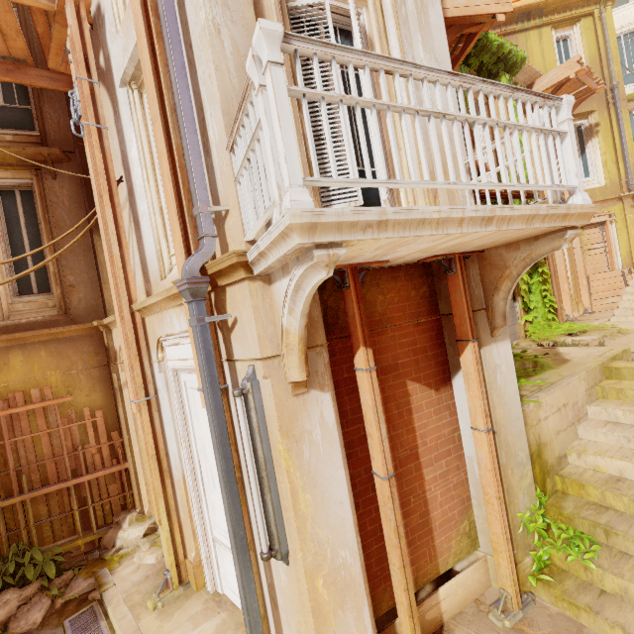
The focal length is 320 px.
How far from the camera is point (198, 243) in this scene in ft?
10.6

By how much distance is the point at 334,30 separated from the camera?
422 centimetres

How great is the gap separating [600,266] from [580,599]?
14486 millimetres

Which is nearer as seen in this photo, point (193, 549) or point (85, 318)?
point (193, 549)

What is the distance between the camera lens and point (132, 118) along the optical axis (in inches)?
202

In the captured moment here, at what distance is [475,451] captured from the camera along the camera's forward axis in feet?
12.8

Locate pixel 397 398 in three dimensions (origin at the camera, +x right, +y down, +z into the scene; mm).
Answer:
(982, 994, 3857)

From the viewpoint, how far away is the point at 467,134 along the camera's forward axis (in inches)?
101

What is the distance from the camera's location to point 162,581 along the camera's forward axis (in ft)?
16.2

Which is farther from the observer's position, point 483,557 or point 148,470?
point 148,470

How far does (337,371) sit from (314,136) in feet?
9.63

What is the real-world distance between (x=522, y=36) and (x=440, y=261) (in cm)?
1674

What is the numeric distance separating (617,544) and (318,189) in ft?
18.6

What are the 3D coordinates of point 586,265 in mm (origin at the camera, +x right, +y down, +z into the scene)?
(11556, -2184, 13570)

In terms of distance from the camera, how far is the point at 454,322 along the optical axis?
3881 mm

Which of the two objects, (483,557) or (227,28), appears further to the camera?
(483,557)

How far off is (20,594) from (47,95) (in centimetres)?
961

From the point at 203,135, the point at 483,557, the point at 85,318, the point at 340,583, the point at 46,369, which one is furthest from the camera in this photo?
the point at 85,318

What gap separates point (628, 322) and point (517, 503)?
10.2 meters

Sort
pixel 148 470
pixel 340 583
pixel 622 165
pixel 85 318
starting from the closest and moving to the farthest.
1. pixel 340 583
2. pixel 148 470
3. pixel 85 318
4. pixel 622 165

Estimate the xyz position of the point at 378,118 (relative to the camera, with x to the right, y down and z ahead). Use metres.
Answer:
(0.82, -2.64, 4.21)

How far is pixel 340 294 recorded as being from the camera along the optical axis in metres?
3.62

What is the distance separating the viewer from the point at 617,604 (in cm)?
349
